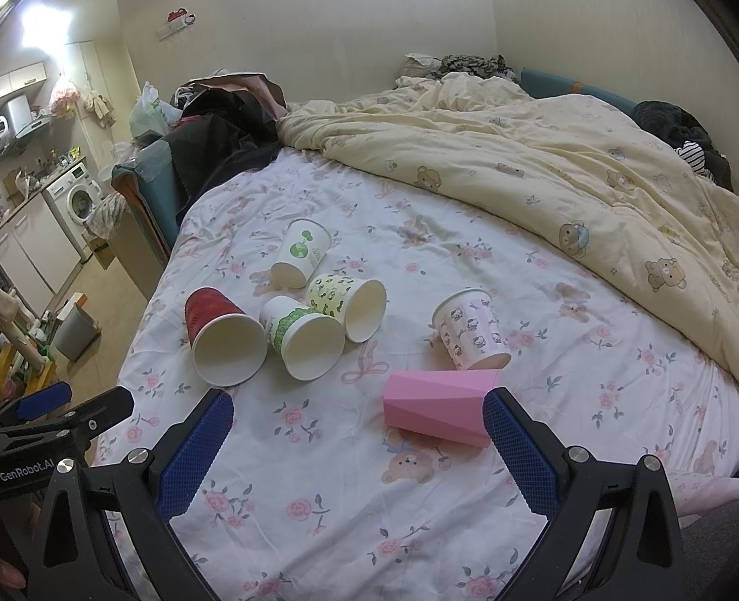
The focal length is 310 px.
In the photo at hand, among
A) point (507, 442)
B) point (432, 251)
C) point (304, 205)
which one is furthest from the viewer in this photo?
point (304, 205)

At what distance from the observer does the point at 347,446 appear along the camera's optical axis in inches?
10.07

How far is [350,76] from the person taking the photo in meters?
1.288

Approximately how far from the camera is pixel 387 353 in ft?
1.074

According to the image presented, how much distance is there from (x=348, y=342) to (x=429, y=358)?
9.4 centimetres

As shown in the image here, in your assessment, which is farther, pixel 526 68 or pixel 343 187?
pixel 526 68

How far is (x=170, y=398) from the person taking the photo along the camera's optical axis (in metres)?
0.291

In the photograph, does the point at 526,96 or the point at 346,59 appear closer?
the point at 526,96

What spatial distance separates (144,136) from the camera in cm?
69.3

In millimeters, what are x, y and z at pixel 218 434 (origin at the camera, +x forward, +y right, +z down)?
(95, -55, 49)

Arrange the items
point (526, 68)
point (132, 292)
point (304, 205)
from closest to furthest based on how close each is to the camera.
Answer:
point (304, 205)
point (526, 68)
point (132, 292)

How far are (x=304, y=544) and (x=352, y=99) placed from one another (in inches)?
68.19

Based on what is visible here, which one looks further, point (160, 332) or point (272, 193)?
point (272, 193)

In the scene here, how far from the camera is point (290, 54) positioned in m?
1.163

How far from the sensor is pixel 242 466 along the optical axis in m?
0.242

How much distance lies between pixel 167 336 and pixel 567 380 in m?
0.498

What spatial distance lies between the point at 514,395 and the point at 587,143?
63.1 cm

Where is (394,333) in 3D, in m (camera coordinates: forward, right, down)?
(0.345, 0.028, 0.038)

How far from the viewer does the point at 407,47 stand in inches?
47.48

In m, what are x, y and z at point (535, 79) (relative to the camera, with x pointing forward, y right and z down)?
(1.003, 0.802, -1.051)

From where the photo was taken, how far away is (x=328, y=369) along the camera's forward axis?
320mm

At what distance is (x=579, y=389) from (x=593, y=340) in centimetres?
7.2

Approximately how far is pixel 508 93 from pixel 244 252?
3.962ft
